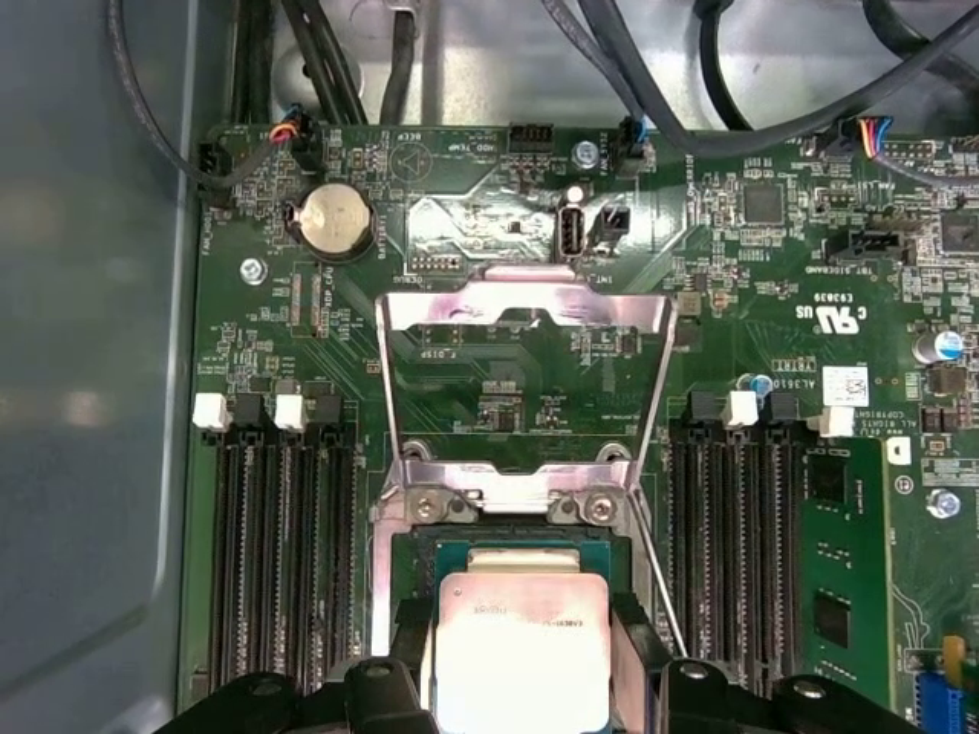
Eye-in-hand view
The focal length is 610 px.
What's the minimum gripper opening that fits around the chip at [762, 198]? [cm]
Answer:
1.1 cm wide.
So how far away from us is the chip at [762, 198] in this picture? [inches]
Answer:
Somewhere near 6.9 in.
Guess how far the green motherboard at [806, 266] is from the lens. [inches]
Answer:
It's roughly 6.8 in from the lens.
